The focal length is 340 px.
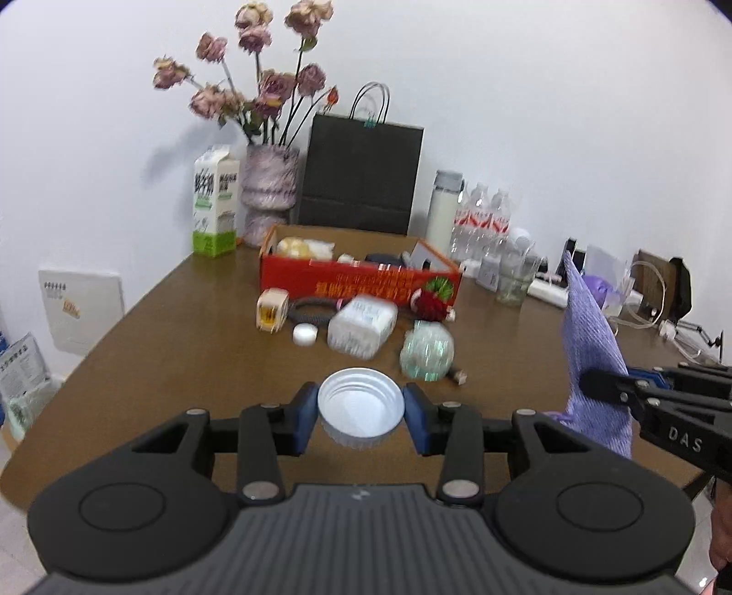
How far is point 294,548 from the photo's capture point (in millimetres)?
44

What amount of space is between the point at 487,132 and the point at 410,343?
28.63 inches

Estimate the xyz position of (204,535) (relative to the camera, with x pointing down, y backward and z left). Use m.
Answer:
(0.038, -0.043, 0.026)

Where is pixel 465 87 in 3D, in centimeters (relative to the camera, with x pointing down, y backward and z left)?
(-58.4, -74.7, -27.7)

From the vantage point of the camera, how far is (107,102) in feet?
2.142

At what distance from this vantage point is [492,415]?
0.341m

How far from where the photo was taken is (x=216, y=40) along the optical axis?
19.23 inches

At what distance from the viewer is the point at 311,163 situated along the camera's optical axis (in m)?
0.716

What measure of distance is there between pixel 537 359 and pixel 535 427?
0.447m

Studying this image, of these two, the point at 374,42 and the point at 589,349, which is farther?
the point at 374,42

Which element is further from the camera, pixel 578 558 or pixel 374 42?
pixel 374 42

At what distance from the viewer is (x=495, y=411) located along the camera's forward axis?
350 millimetres

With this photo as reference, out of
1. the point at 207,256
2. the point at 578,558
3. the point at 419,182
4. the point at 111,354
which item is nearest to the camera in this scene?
the point at 578,558

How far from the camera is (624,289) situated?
707mm

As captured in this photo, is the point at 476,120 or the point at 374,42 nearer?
the point at 374,42

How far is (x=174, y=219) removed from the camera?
0.836m

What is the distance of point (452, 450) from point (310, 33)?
66.2 centimetres

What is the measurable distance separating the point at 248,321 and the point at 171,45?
0.839 meters

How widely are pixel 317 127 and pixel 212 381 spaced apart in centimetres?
60.2

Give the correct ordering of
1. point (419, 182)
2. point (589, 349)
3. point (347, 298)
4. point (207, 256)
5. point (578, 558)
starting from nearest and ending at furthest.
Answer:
point (578, 558) → point (589, 349) → point (347, 298) → point (207, 256) → point (419, 182)

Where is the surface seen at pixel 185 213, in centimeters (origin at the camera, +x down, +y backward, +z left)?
(-25.7, -83.3, 49.1)

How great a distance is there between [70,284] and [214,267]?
2.480ft

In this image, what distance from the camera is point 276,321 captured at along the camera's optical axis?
43.4 cm
